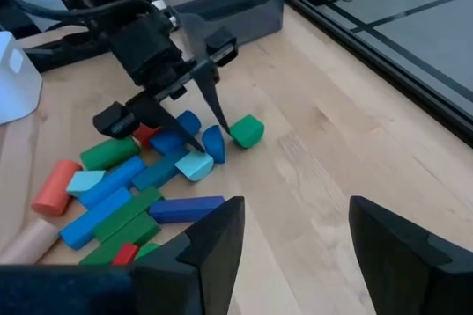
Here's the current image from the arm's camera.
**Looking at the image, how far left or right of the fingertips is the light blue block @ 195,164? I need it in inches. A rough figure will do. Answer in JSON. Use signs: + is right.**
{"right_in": -4}

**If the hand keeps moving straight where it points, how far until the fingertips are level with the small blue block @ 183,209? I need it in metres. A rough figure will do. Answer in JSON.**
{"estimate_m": 0.15}

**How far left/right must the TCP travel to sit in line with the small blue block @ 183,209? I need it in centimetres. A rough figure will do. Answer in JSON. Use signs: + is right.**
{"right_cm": -10}

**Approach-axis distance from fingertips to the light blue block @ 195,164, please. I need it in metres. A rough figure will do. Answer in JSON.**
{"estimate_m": 0.20}

